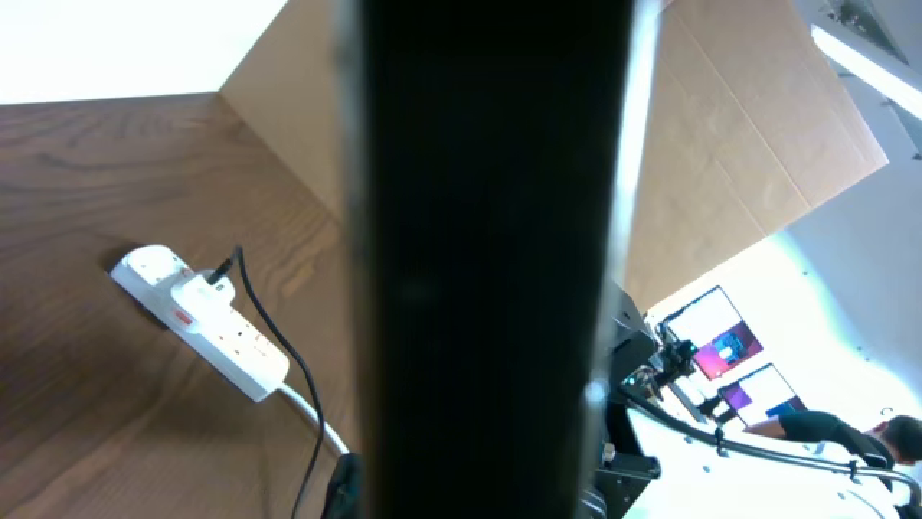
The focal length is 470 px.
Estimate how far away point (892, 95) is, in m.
2.49
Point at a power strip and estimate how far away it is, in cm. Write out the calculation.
Position in the image: (188, 302)
Opposite edges: (137, 250), (284, 377)
Span in pixels = sqrt((284 - 137)^2 + (377 - 250)^2) = 194 px
True span: about 20.3 cm
Distance from the camera = focal length * true span / span in pixels = 470 * 20.3 / 194 = 49.2 cm
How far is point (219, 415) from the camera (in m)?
0.47
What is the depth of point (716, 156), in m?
0.74
